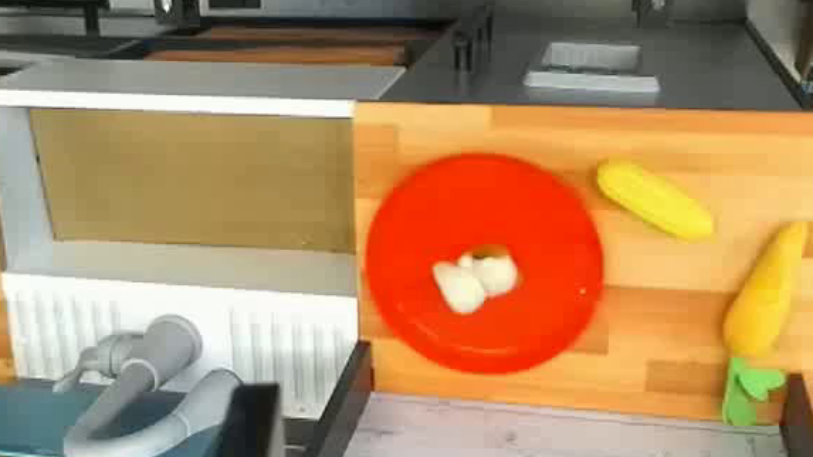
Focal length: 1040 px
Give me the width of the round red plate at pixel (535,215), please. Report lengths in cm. Best guess: 18.2 centimetres.
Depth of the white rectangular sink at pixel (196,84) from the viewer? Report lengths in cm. 86.7 centimetres or so.
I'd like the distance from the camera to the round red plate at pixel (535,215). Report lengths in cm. 76.0 centimetres, roughly.
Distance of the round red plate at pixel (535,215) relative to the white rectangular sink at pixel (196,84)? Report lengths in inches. About 12.2 inches apart.
